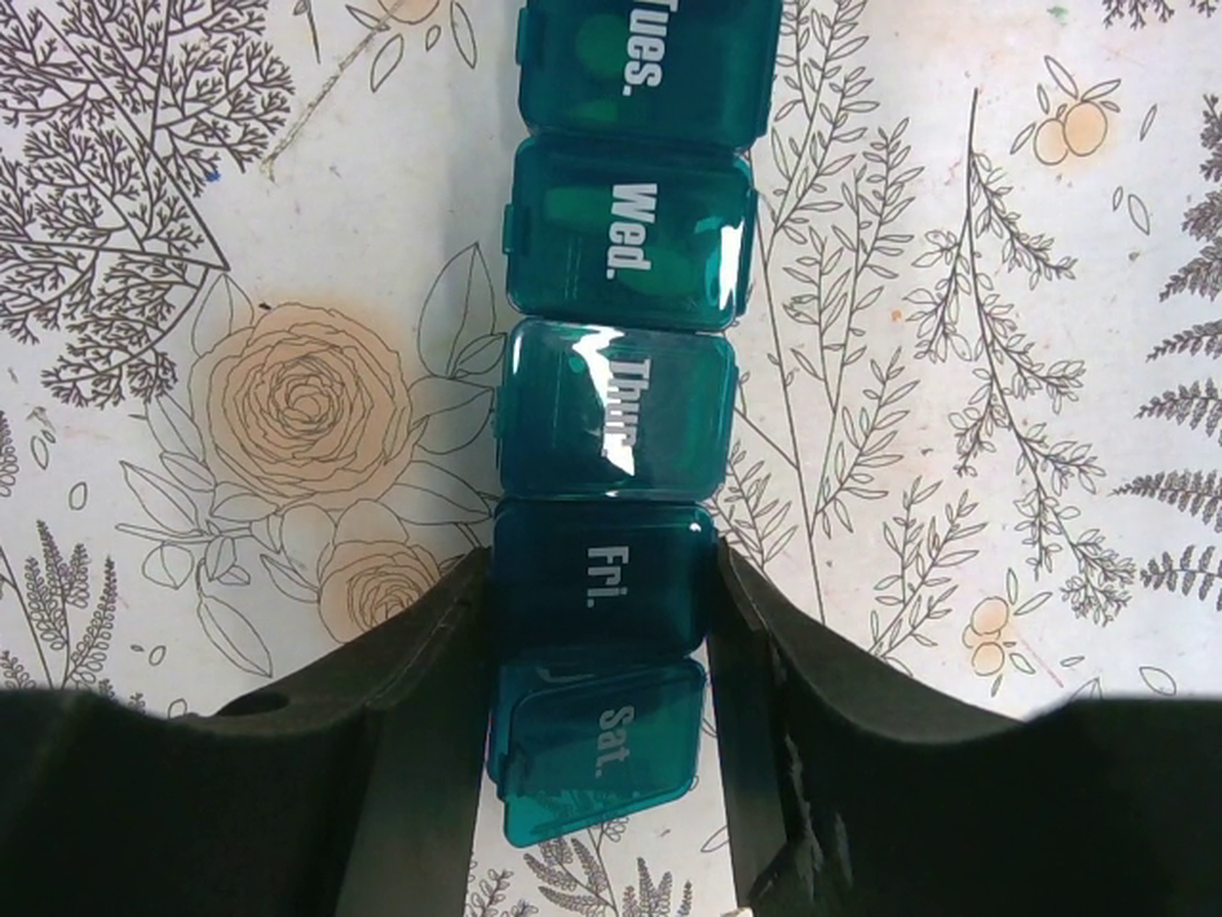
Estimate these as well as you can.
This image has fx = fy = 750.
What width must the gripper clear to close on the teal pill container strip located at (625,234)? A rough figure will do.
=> 3 cm
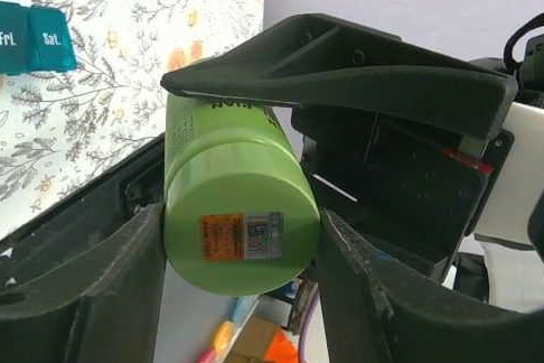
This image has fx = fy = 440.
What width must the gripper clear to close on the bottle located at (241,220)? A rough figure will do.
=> 5 cm
